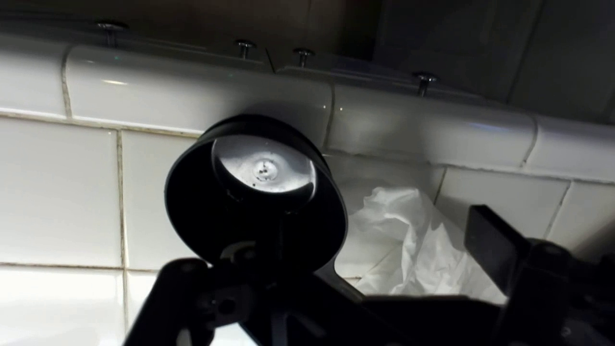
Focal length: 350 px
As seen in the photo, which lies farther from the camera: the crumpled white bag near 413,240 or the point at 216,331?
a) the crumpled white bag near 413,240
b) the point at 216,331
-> b
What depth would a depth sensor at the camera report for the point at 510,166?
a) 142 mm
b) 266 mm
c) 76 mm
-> b
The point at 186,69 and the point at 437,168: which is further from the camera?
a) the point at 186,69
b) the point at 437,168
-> b
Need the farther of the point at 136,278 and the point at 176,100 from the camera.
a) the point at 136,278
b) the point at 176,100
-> a
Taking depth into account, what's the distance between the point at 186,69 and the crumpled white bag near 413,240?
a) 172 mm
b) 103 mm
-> a
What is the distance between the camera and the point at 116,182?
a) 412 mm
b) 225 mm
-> b
